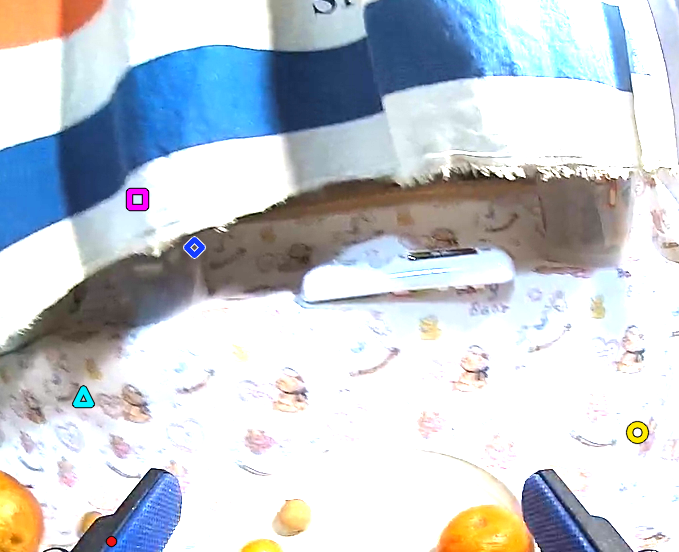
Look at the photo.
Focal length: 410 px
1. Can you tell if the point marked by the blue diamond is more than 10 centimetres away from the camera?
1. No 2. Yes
2
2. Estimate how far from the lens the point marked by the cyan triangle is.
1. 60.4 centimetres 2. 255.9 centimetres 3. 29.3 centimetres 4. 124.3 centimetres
3
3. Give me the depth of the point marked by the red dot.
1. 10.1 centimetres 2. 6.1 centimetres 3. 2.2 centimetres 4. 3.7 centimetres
2
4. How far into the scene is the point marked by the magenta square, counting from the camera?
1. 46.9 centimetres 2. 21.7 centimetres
2
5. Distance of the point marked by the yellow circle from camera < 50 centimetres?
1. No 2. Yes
2
